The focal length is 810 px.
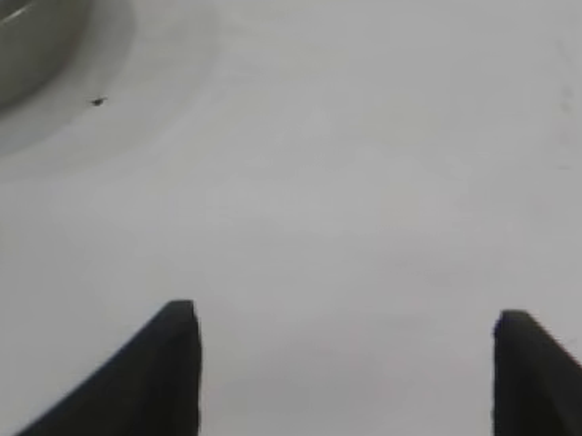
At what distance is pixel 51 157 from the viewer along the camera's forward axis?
45.0 centimetres

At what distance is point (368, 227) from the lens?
40.5 centimetres

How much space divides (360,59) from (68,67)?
0.572 feet

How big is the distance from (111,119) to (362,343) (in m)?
0.198

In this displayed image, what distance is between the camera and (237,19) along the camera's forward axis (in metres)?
0.511

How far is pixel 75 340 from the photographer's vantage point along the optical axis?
1.249 feet

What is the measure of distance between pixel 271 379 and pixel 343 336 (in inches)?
1.44

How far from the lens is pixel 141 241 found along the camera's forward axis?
0.411 m

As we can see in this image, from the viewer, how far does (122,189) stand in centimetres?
43.2

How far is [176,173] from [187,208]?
26mm

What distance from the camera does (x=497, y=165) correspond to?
16.62 inches

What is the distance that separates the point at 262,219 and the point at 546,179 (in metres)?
0.148

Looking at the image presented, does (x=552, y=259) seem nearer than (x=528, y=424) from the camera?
No

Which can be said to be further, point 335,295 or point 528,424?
point 335,295

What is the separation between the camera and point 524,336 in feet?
0.363

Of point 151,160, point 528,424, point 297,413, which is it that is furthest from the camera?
point 151,160

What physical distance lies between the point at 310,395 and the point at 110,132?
0.636 feet

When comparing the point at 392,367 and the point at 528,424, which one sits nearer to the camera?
the point at 528,424

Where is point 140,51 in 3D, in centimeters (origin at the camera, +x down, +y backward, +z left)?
(-10.2, -49.8, 9.2)

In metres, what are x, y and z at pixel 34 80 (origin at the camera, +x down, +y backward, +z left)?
(-0.076, -0.454, 0.140)

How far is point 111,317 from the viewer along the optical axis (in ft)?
1.266

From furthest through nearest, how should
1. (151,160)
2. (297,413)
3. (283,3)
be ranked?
(283,3)
(151,160)
(297,413)

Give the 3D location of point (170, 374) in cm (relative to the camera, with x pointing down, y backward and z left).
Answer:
(1.9, -10.3, 1.5)
